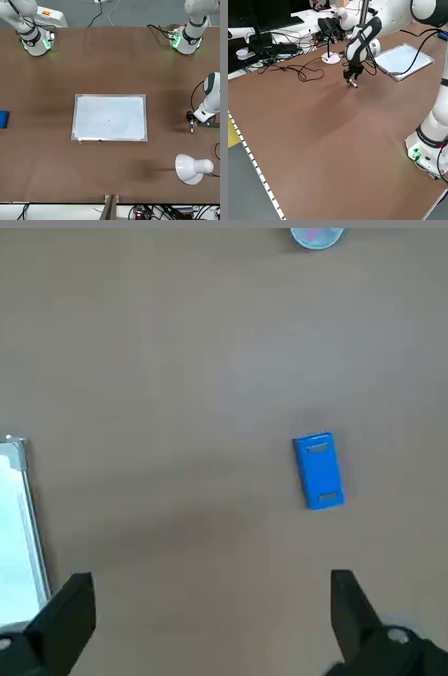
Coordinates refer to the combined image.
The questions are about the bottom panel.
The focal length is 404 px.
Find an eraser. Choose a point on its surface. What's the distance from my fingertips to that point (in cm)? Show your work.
Where the fingertips would meet: pixel (216, 573), depth: about 15.6 cm
Eraser: pixel (319, 471), depth: about 58.8 cm
Ahead = object depth - fingertip depth = 58.8 - 15.6 = 43.2 cm
Right of the fingertips: about 12.7 cm
Down from the fingertips: about 0.3 cm
Straight-line distance = sqrt(ahead^2 + right^2 + down^2) = sqrt(43.2^2 + 12.7^2 + 0.3^2) = 45.0 cm
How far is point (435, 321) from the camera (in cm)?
60.5
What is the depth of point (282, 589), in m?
0.629
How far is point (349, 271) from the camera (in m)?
0.600
